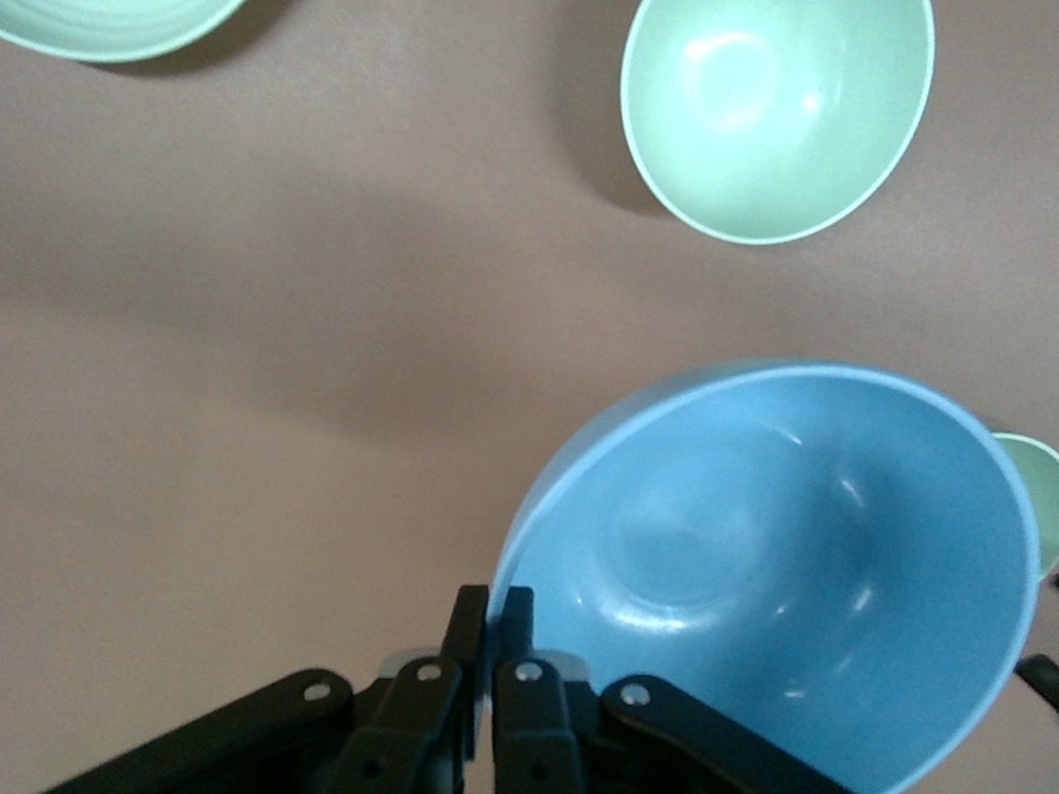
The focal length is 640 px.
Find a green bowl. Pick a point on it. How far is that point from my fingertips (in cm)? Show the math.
Where the fingertips would meet: at (494, 646), depth ≈ 16.4 cm
Green bowl: at (770, 111), depth ≈ 31.9 cm
Ahead = object depth - fingertip depth = 31.9 - 16.4 = 15.5 cm
Right of the fingertips ≈ 12.8 cm
Down from the fingertips ≈ -20.9 cm
Straight-line distance = sqrt(ahead^2 + right^2 + down^2) = sqrt(15.5^2 + 12.8^2 + (-20.9)^2) = 29.0 cm
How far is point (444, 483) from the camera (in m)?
0.398
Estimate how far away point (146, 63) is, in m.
0.306
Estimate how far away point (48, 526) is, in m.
0.397
